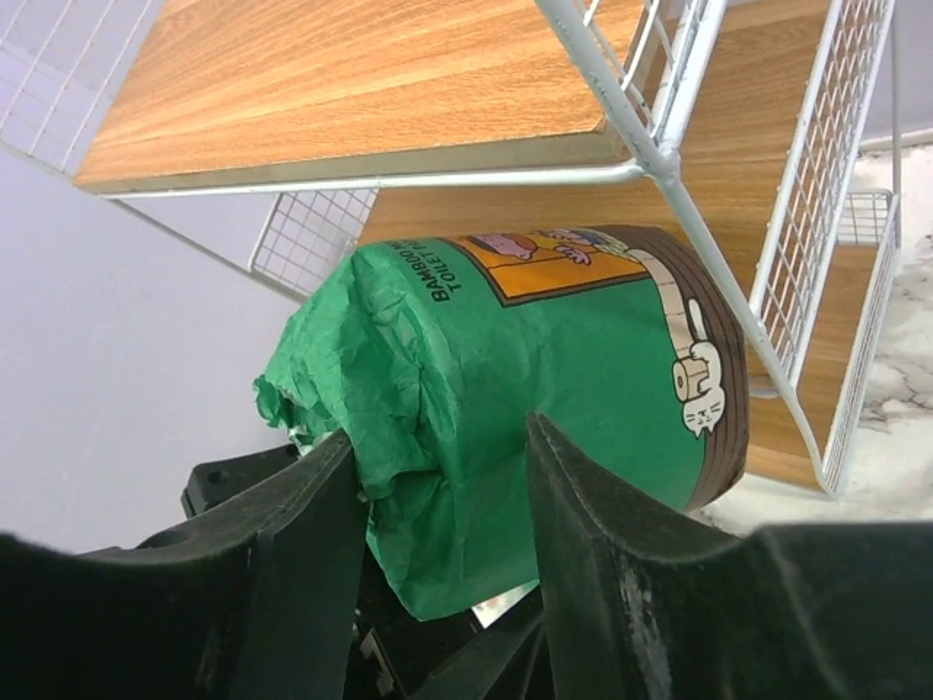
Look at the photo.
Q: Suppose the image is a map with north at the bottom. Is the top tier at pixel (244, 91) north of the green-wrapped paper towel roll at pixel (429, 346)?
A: no
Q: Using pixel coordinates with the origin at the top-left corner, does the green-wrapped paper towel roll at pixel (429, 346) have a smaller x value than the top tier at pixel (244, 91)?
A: no
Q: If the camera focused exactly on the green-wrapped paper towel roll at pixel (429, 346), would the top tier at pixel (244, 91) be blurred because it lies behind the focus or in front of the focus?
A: behind the focus
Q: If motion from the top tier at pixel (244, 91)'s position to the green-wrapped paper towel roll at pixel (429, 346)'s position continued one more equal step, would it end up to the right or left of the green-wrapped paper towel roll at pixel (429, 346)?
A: right
